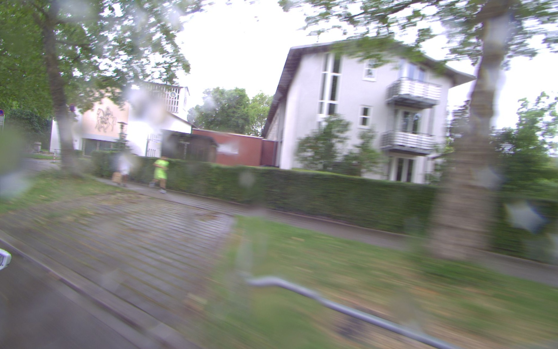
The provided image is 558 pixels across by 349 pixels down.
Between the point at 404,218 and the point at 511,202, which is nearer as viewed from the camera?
the point at 511,202

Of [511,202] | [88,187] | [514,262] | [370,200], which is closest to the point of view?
[514,262]

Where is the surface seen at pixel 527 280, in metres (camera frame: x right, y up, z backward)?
(4.12, -1.58, -4.79)

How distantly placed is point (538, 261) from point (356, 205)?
445 centimetres

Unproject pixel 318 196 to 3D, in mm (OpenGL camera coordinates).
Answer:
(1291, -448, -9636)

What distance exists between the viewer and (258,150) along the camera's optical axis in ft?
87.3

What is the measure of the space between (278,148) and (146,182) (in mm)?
15021

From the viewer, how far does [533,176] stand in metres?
7.39

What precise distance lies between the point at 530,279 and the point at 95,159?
20290 mm

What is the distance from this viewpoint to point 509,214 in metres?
6.99

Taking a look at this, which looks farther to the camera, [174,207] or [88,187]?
[88,187]

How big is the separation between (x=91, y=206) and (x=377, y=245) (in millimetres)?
7694

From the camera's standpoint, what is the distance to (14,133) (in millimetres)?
58423

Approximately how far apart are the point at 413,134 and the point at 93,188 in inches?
702

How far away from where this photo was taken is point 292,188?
10193 millimetres

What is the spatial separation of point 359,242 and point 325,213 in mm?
3135

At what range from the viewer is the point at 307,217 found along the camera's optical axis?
984 centimetres

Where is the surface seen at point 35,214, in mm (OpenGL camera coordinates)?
(-5551, -707, -6507)

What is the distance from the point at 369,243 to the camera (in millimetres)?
6573

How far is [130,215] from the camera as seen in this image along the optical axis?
730 cm

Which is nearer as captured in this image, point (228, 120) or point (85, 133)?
point (228, 120)

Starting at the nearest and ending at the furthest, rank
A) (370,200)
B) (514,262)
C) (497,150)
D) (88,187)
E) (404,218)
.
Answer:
(497,150) → (514,262) → (404,218) → (370,200) → (88,187)

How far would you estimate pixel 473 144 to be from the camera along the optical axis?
14.1ft
